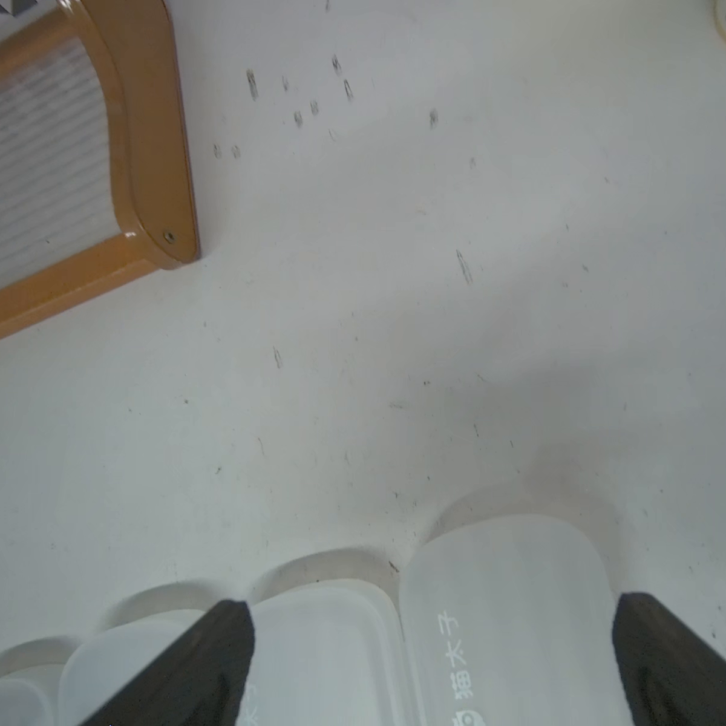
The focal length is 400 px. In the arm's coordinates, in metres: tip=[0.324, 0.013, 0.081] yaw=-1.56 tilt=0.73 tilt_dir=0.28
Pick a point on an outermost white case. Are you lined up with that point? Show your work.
Outermost white case: at (505, 598)
Where the gripper would land, going straight down: (454, 557)
Error right in the picture ≈ 0.019 m
Error up in the picture ≈ -0.013 m
Picture right, in the arm's axes = (cos(yaw), sin(yaw)) = (cos(-1.56), sin(-1.56)) = (0.011, -1.000)
Picture up, in the arm's axes = (-sin(yaw), cos(yaw)) = (1.000, 0.011)
Move = error right × picture right + error up × picture up = 0.019 × (0.011, -1.000) + (-0.013) × (1.000, 0.011) = (-0.013, -0.019) m
New position = tip + move = (0.324, 0.013) + (-0.013, -0.019) = (0.311, -0.006) m
Distance to move = √((-0.013)² + (-0.019)²) = 0.023 m
Lined up (within 0.02 m)? 0.023 ≥ 0.02, so no
